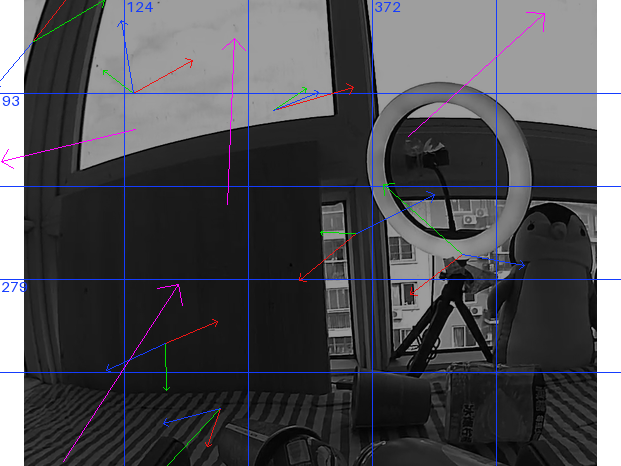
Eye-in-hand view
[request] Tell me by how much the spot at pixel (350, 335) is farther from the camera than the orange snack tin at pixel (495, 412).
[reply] 39.4 cm more distance.
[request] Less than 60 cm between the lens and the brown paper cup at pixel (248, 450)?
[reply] Yes.
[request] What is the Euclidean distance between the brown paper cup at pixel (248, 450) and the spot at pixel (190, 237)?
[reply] The distance is about 43.9 cm.
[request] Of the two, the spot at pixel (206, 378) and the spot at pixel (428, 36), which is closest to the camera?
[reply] The spot at pixel (206, 378) is in front.
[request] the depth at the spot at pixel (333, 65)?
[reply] 69.0 cm or so.
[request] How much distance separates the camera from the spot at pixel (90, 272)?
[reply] Looks like 67.2 cm.
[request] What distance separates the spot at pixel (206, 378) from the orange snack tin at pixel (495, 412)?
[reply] Best guess: 45.3 cm.
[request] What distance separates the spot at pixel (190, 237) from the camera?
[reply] The spot at pixel (190, 237) sits about 64.3 cm away.
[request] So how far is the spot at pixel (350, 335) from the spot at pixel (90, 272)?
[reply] Close to 51.7 cm.
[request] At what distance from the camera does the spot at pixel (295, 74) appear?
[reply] It's about 71.5 cm away.
